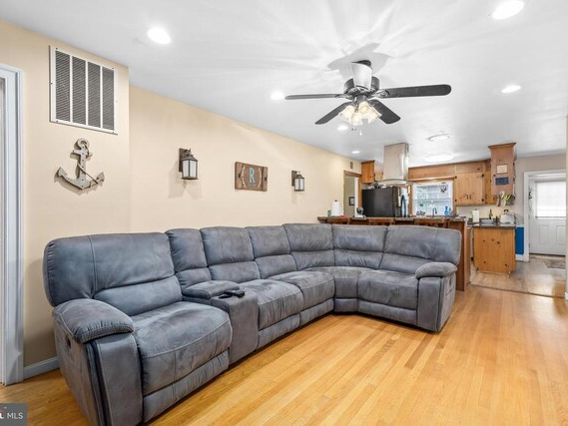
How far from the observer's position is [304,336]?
2.89 meters

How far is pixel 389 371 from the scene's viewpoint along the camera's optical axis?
2254mm

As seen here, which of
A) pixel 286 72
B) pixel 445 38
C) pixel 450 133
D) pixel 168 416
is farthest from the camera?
pixel 450 133

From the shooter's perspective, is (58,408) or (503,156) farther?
(503,156)

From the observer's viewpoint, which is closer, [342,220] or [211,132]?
[211,132]

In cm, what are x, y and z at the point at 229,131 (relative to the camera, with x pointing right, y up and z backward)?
(-77, 115, -400)

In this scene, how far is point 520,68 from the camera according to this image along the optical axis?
266cm

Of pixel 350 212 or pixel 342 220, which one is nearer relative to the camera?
pixel 342 220

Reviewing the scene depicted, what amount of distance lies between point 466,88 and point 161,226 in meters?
3.63

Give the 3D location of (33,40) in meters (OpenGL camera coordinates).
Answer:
(-1.88, 1.30, -2.11)

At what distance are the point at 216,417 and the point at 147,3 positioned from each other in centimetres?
261

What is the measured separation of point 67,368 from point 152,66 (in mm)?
2463

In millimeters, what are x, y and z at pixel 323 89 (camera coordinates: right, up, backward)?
(431, 1347, -3136)

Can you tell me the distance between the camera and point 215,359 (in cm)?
204

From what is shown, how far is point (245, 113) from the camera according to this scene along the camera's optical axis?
3827mm

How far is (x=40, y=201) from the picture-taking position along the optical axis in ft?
7.00

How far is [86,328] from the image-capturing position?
144 centimetres

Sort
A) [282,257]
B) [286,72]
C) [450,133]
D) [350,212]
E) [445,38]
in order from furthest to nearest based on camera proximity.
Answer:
[350,212] → [450,133] → [282,257] → [286,72] → [445,38]

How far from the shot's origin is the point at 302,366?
91.1 inches

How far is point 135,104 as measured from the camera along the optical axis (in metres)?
3.00

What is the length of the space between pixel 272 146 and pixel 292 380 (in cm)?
352

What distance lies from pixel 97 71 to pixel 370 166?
6065mm

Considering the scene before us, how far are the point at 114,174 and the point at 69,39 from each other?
42.2 inches
